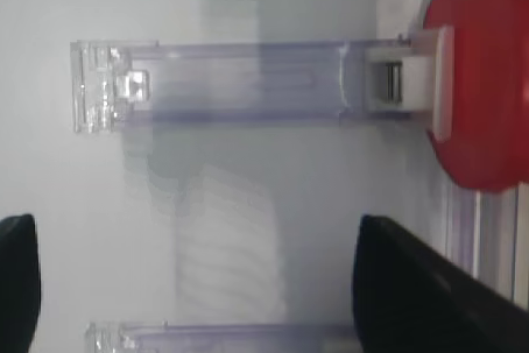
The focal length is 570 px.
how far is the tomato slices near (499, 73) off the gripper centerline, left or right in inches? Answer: 3.8 right
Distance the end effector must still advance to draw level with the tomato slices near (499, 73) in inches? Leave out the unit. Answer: 2.7
